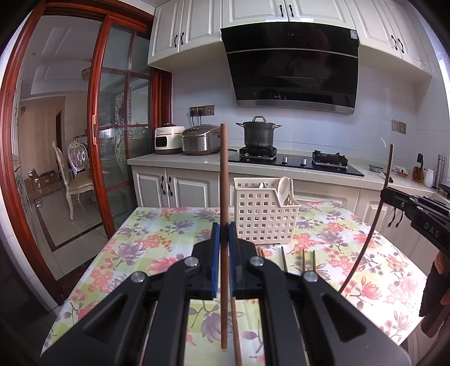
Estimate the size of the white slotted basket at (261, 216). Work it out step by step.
Physical size ≈ 16.4 cm
Edge pixels: (266, 177), (266, 244)
Size in the image = 244 - 177 = 67 px
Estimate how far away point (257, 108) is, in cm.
128.7
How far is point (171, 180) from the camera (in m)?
1.086
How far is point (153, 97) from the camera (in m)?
1.457
